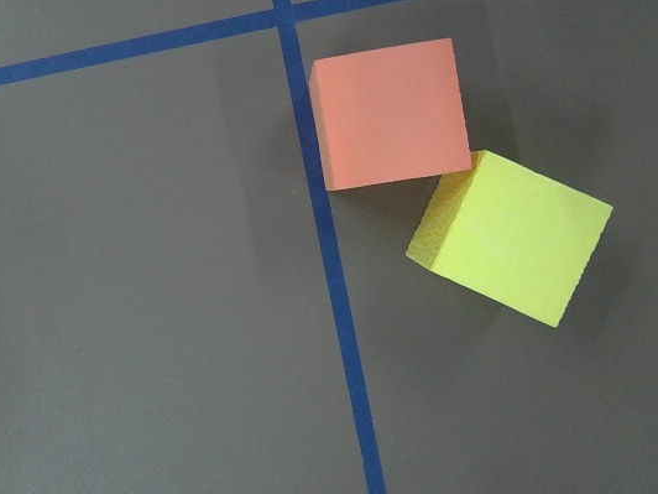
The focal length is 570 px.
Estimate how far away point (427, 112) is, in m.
0.249
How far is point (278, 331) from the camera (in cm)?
32.9
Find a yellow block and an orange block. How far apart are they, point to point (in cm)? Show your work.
Yellow block: at (507, 233), depth ~ 25.3 cm
Orange block: at (387, 104), depth ~ 25.0 cm
Difference in the image plane ~ 7.8 cm
Depth difference = 25.3 - 25.0 = 0.3 cm
Straight-line distance = sqrt(difference in the image plane**2 + depth difference**2) = sqrt(7.8**2 + 0.3**2) = 7.8 cm
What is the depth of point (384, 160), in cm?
25.2
